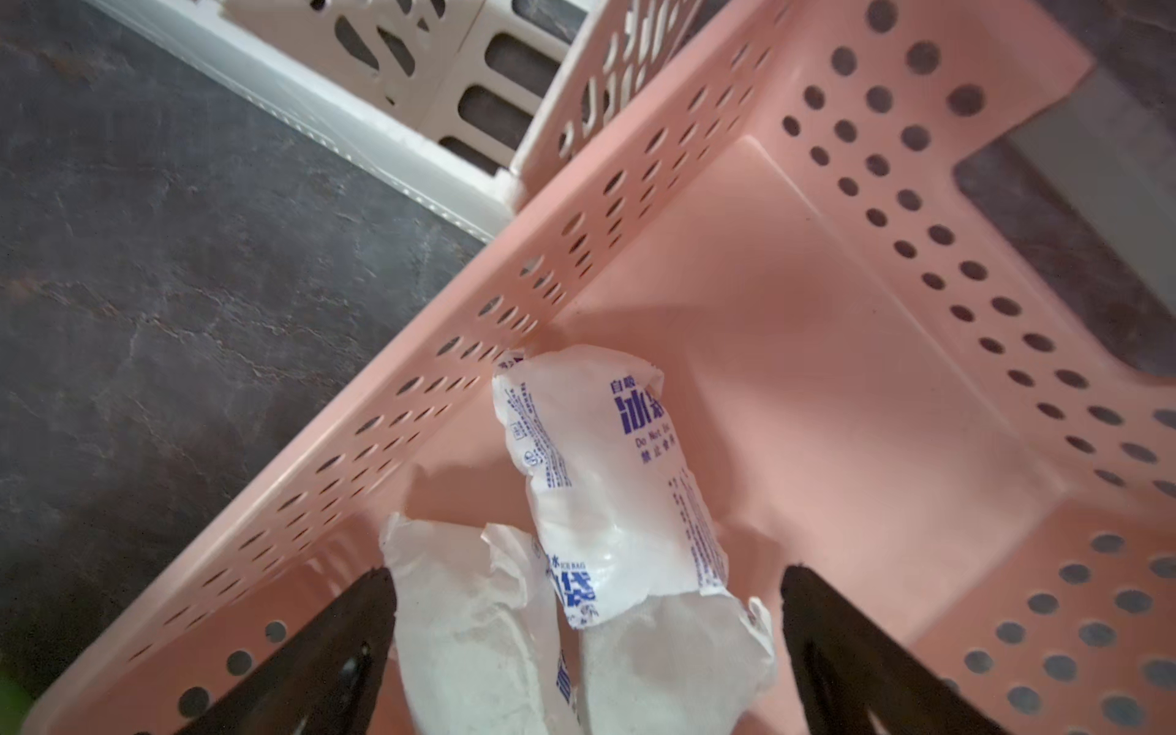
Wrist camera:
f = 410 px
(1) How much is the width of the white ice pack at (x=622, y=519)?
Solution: 5.6cm
